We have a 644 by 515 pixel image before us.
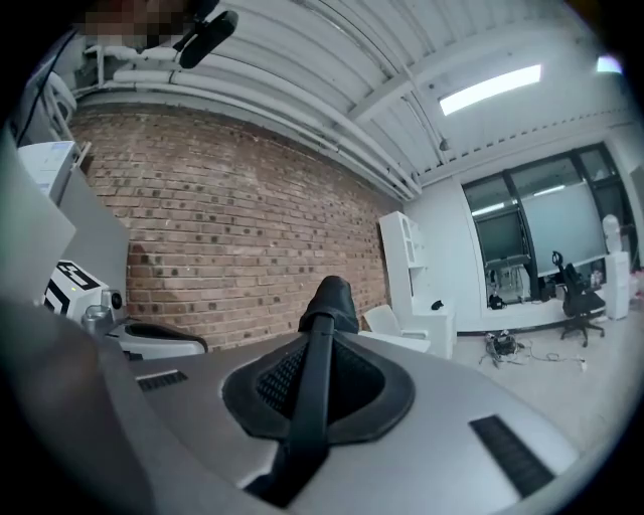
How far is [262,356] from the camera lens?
67mm

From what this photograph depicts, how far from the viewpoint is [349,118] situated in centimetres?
124.4

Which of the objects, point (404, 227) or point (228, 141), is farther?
point (404, 227)

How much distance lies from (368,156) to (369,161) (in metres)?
0.089

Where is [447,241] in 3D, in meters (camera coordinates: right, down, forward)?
(2.080, -0.218, 2.143)

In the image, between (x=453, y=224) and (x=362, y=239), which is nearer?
(x=362, y=239)

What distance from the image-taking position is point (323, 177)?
1.400m

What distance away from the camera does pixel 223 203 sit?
781 mm

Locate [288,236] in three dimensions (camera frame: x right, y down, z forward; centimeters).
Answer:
(-24.9, -12.5, 103.3)

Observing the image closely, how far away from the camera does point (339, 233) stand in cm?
138.3

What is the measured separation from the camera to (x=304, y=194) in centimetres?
119.8

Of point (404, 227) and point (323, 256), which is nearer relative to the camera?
point (323, 256)

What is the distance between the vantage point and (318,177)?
1.349m

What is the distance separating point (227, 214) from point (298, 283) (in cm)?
62.4

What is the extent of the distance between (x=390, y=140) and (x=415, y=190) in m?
1.005

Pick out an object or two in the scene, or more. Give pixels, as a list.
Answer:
- rolled canopy (329,301)

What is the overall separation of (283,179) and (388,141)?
167.3 cm

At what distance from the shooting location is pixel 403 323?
4.918 ft
